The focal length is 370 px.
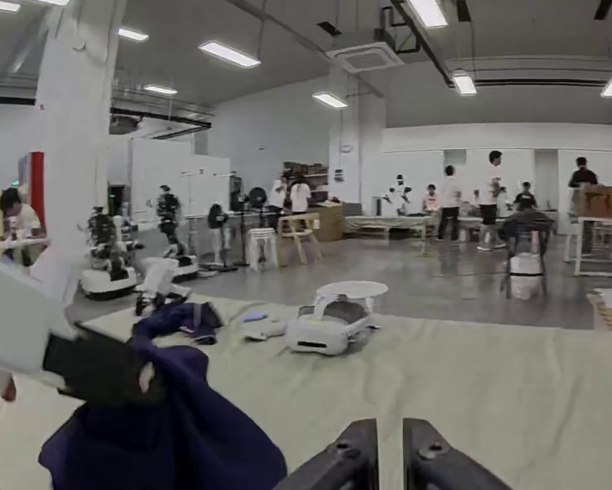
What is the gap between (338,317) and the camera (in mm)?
893

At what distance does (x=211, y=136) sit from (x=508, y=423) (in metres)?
9.890

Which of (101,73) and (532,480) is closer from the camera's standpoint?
(532,480)

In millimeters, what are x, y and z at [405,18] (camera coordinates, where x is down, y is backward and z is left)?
(-3342, -4589, -1277)

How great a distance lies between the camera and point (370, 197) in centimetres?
767.6

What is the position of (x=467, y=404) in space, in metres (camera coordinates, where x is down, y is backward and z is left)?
(0.285, -0.560, -0.275)

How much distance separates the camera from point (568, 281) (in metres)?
3.103

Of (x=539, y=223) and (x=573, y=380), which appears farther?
(x=539, y=223)

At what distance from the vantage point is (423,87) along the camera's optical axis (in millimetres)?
7235

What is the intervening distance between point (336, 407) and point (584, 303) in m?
2.892

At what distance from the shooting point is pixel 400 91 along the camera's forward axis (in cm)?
749.3

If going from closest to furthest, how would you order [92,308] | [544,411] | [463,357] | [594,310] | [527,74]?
[544,411], [463,357], [594,310], [92,308], [527,74]

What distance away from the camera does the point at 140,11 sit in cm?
530.7

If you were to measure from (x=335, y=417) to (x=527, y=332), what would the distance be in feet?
2.063

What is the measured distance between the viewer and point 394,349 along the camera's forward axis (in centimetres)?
84.9

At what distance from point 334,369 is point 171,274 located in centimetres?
84.8

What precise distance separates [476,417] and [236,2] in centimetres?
635.5

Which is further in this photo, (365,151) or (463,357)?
(365,151)

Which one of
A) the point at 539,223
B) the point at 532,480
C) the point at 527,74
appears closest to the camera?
the point at 532,480

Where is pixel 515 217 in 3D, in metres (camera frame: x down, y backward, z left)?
(-0.249, -2.685, -1.730)

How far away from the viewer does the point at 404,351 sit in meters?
0.833

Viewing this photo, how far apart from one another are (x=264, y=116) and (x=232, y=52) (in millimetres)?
3218

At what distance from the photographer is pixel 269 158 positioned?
868.6cm
